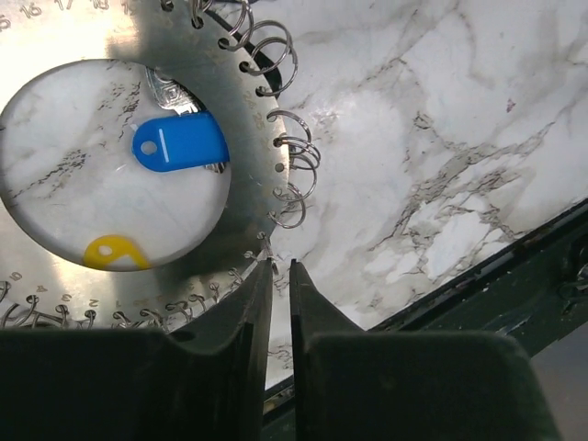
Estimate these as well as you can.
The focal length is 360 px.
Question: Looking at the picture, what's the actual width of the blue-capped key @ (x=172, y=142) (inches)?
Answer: 0.8 inches

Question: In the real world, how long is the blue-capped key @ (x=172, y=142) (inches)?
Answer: I'd say 1.5 inches.

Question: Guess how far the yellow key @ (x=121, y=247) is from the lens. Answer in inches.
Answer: It's about 6.3 inches away.

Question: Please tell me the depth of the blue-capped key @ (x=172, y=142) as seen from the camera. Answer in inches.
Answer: I'd estimate 5.8 inches.

